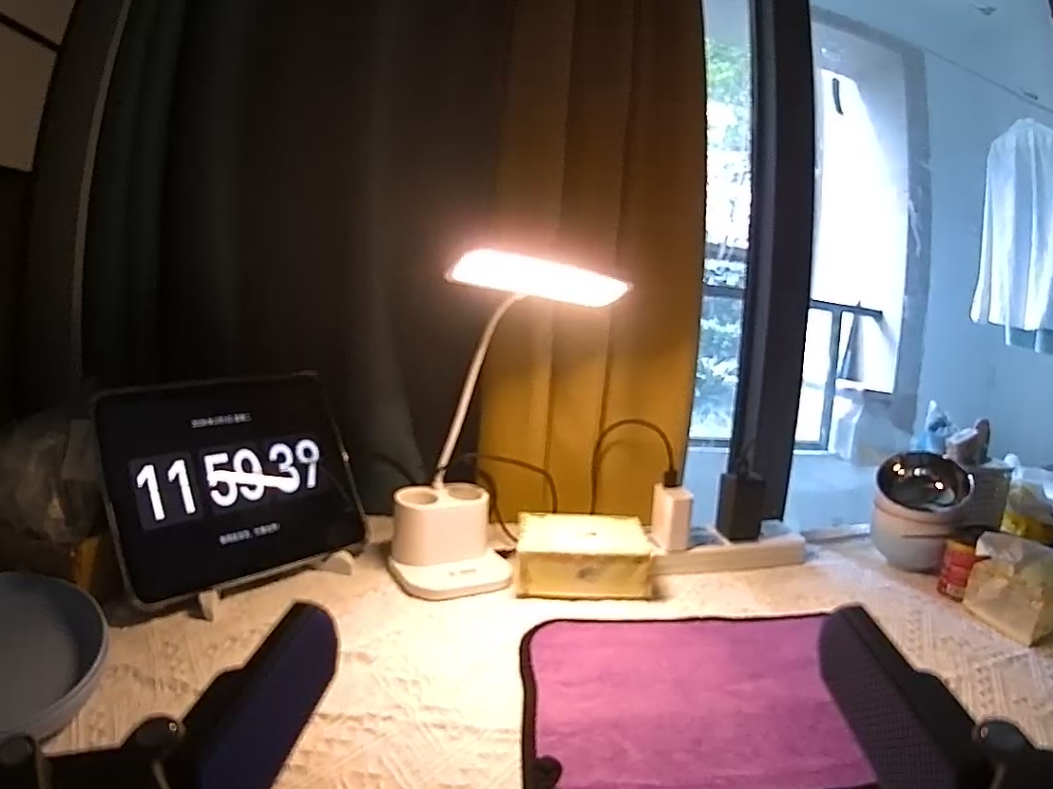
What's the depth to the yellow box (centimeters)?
49 centimeters
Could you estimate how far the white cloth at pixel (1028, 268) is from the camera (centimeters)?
146 centimeters
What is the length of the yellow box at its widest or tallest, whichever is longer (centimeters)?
12 centimeters
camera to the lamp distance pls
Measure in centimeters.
52 centimeters
